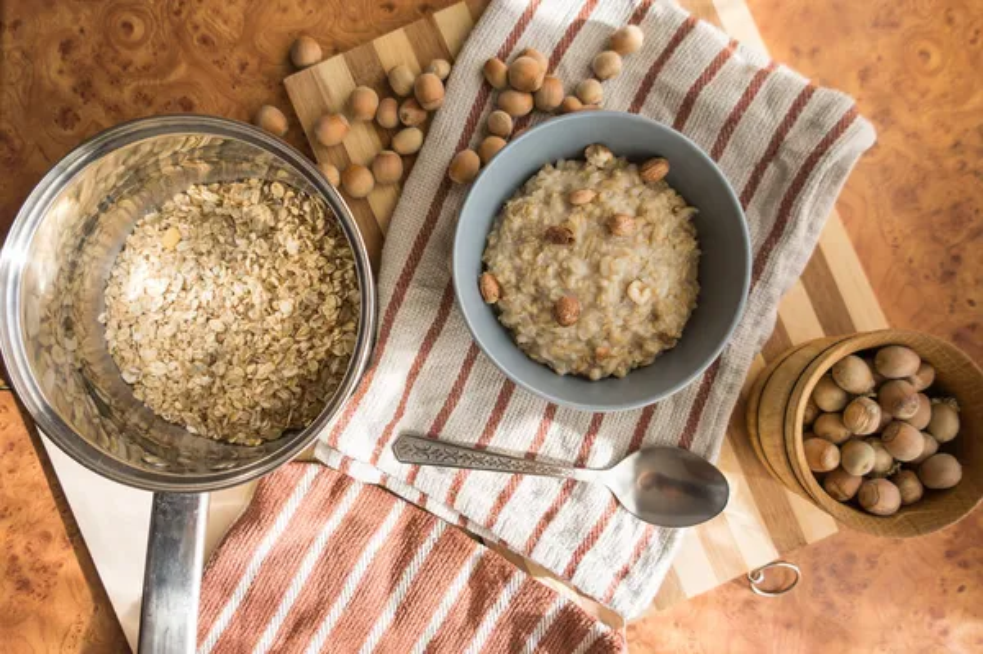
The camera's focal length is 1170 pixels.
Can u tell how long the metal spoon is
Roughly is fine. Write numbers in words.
nineteen centimetres

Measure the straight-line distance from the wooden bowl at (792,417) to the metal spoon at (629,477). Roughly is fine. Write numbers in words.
ten centimetres

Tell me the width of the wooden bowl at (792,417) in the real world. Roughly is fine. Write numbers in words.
eleven centimetres

